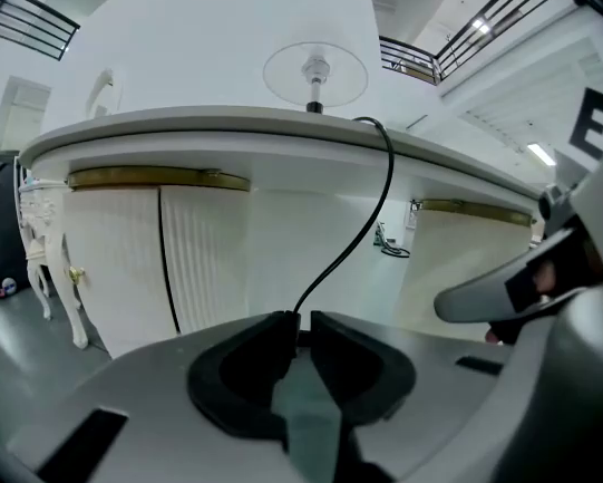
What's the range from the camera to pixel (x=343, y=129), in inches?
4 inches
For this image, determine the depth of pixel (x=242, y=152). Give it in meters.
0.12 meters
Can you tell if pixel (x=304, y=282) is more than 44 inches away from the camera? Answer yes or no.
no
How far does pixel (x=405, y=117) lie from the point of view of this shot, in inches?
92 inches
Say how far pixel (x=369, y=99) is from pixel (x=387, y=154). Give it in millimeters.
3031 millimeters
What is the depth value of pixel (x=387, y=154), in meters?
0.13 meters
